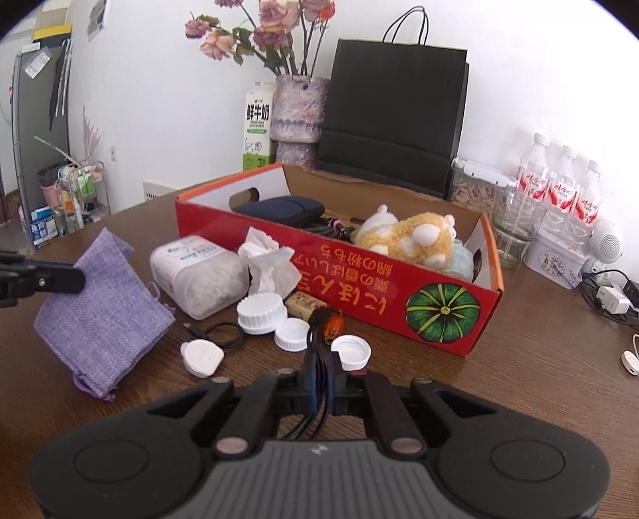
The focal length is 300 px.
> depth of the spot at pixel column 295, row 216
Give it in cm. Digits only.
32.4
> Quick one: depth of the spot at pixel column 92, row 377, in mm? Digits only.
149
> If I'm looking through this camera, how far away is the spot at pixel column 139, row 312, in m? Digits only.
0.191
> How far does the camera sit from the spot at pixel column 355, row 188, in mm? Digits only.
430
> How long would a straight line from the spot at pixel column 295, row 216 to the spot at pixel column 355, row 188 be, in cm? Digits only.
15.1
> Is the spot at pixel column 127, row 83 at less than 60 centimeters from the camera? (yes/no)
No
